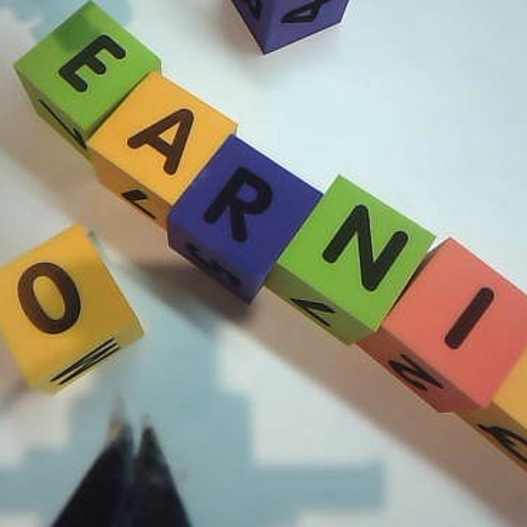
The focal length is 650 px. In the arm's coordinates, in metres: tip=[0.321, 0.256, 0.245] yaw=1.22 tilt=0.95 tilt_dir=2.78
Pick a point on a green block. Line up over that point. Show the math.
Green block: pixel (350, 260)
Spot straight below the gripper: (166, 460)
Gap right in the image ≈ 0.069 m
Gap up in the image ≈ 0.070 m
Image right, in the arm's axes = (cos(yaw), sin(yaw)) = (cos(1.22), sin(1.22)) = (0.344, 0.939)
Image up, in the arm's axes = (-sin(yaw), cos(yaw)) = (-0.939, 0.344)
Move = gap right × image right + gap up × image up = 0.069 × (0.344, 0.939) + 0.070 × (-0.939, 0.344) = (-0.042, 0.089) m
Goal = tip + move = (0.321, 0.256) + (-0.042, 0.089) = (0.279, 0.345) m
Distance to move = √((-0.042)² + 0.089²) = 0.098 m
Lined up before moving (within 0.02 m)? 0.098 ≥ 0.02, so no
